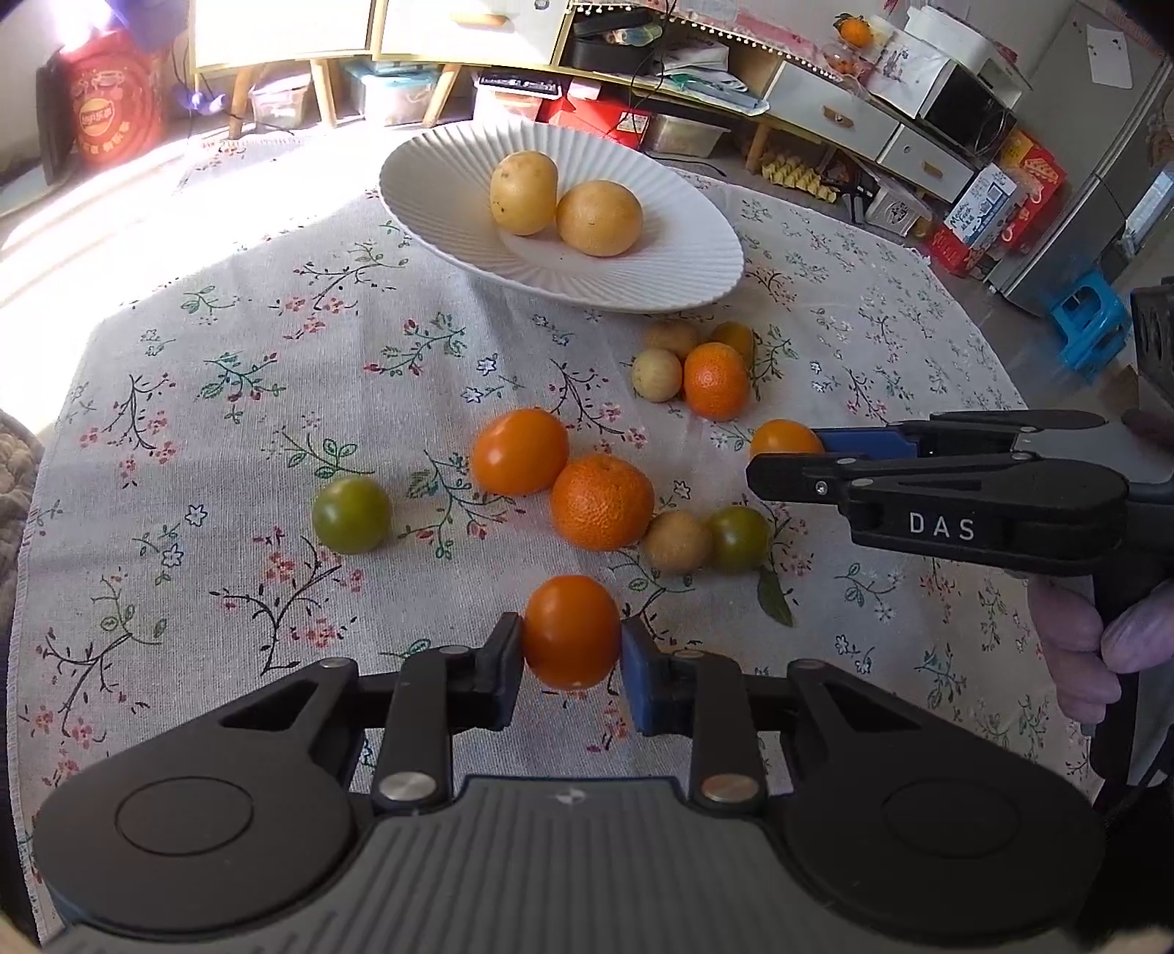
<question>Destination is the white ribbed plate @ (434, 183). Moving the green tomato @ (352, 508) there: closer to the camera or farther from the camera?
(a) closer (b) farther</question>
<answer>b</answer>
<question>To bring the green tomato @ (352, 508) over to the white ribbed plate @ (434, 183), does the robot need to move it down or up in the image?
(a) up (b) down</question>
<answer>a</answer>
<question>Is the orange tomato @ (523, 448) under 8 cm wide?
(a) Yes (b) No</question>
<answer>a</answer>
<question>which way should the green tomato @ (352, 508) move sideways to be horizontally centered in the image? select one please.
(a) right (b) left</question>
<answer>a</answer>
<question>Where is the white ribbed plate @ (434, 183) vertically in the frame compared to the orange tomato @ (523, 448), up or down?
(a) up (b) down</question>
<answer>a</answer>
